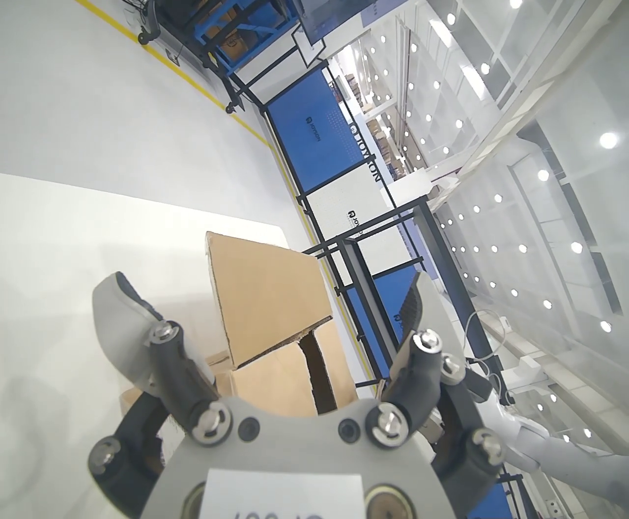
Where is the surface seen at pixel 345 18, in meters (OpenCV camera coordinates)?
(0.433, -2.352, 2.110)

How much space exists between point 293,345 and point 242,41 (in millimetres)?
3421

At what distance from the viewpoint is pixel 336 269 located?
3.225 metres

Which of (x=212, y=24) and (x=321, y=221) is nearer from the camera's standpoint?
(x=212, y=24)

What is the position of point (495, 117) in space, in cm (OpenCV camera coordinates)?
(328.8, -247.1, 371.8)

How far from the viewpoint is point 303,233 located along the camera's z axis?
3.050 metres

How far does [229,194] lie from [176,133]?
1.721 feet

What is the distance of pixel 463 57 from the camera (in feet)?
11.570

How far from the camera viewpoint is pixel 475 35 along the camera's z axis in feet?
10.759

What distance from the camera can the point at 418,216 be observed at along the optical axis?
936mm

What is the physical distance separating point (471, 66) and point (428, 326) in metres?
5.500

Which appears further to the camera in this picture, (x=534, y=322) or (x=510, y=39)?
(x=534, y=322)

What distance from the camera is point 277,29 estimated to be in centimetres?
240.9

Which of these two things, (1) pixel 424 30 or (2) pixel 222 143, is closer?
(2) pixel 222 143

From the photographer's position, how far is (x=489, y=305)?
5246 mm

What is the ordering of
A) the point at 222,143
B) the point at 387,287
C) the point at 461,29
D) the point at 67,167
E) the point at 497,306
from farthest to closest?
the point at 497,306 > the point at 461,29 > the point at 387,287 > the point at 222,143 > the point at 67,167

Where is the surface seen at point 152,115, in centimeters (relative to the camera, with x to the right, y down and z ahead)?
(-90.9, -90.8, 138.5)

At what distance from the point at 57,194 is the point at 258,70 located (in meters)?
3.507

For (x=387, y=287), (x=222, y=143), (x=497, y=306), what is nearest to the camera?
(x=222, y=143)

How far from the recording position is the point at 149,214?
36.3 centimetres

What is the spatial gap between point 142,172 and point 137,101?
53.0cm

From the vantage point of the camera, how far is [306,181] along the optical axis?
3.272 metres

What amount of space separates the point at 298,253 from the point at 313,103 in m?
3.493
